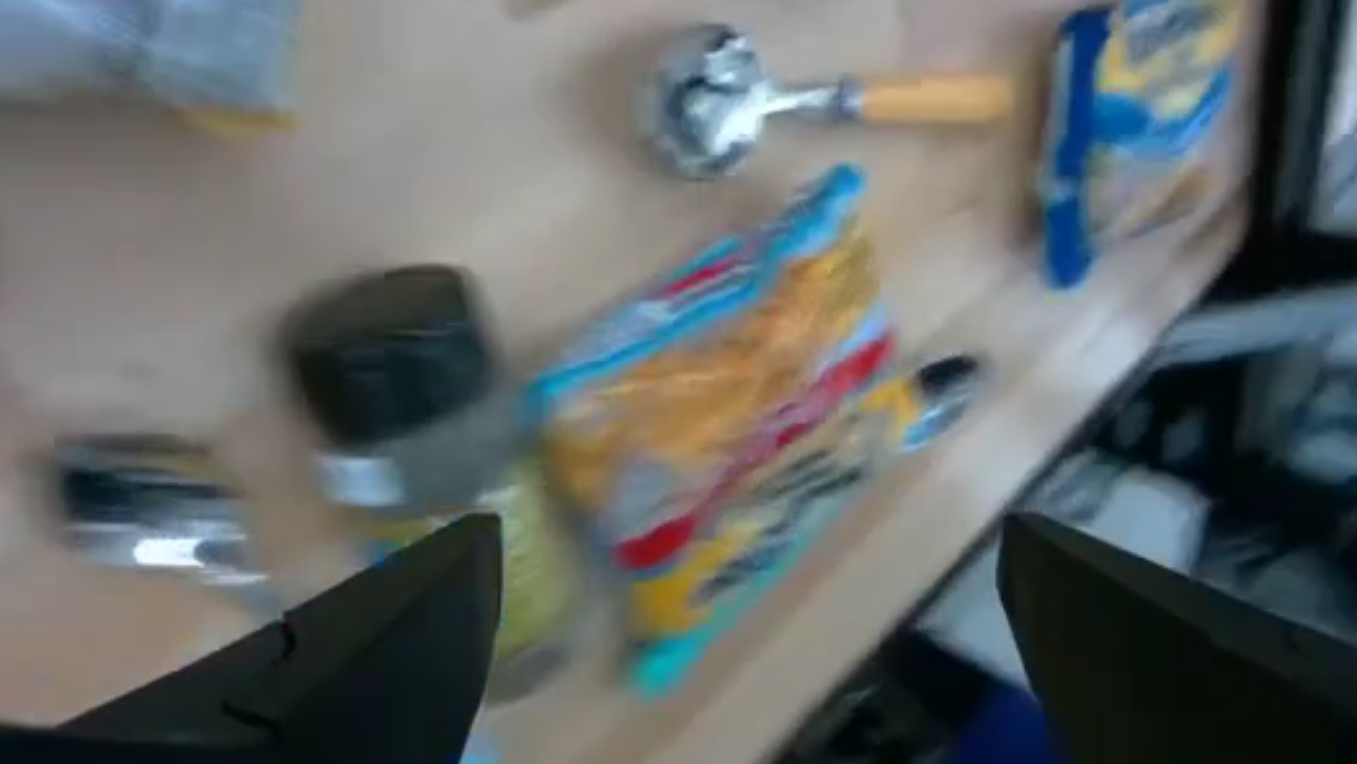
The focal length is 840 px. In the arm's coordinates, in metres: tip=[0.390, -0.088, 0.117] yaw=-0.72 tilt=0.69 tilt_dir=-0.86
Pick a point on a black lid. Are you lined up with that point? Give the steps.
Black lid: at (390, 357)
Going straight down, the gripper lands at: (452, 349)
Offset right in the image ≈ -0.013 m
Offset up in the image ≈ 0.001 m
Image right, in the arm's axes = (cos(yaw), sin(yaw)) = (cos(-0.72), sin(-0.72)) = (0.752, -0.659)
Image up, in the arm's axes = (-sin(yaw), cos(yaw)) = (0.659, 0.752)
Move = offset right × image right + offset up × image up = -0.013 × (0.752, -0.659) + 0.001 × (0.659, 0.752) = (-0.009, 0.009) m
Goal = tip + move = (0.390, -0.088) + (-0.009, 0.009) = (0.381, -0.079) m
Length of the move = √((-0.009)² + 0.009²) = 0.013 m
Lined up (within 0.02 m)? 0.013 < 0.02, so yes
